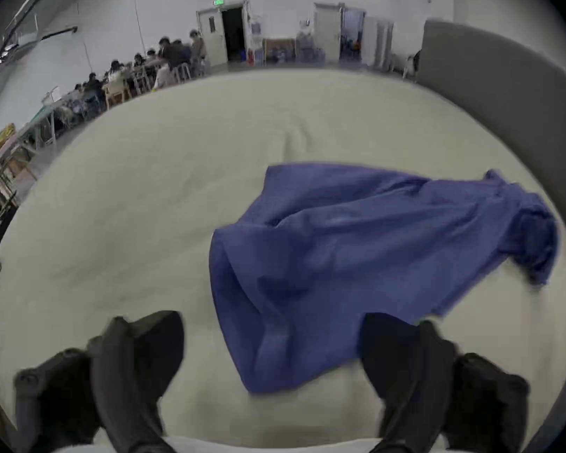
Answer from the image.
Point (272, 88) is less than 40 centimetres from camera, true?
No.
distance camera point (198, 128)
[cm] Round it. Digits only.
34
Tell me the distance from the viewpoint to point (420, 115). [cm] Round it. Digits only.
42
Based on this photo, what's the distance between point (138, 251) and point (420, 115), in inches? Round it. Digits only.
27
